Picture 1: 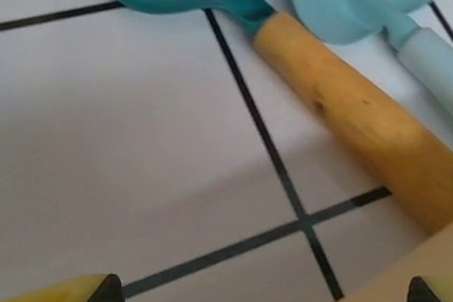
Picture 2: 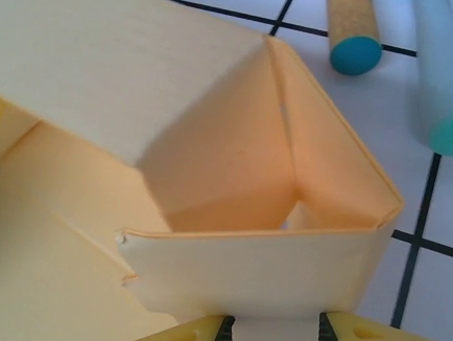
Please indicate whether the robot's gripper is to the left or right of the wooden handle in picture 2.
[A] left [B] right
A
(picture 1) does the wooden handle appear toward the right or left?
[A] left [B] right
B
